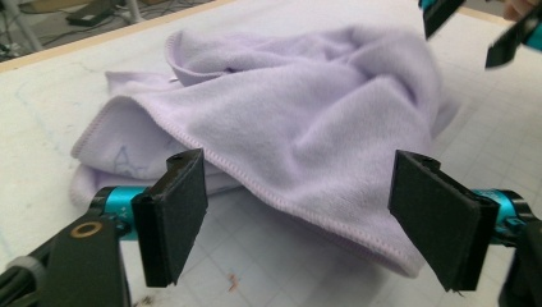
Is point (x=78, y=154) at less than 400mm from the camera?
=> yes
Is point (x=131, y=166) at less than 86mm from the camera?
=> no
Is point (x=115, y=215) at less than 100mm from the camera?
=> yes
